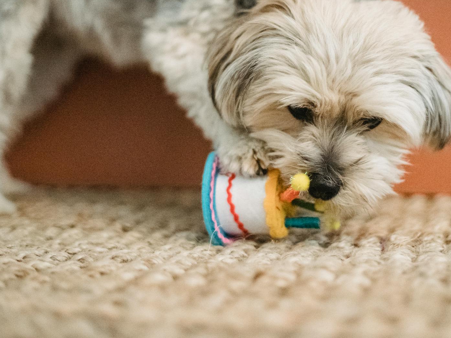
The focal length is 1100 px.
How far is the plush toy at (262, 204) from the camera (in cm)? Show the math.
Edge pixels: (203, 219), (338, 219)
Real span ≈ 9.5 cm
Span in the image = 338 − 203 = 135 px
Depth = focal length × real span ÷ span in the image = 1100 × 9.5 ÷ 135 = 77.4 cm
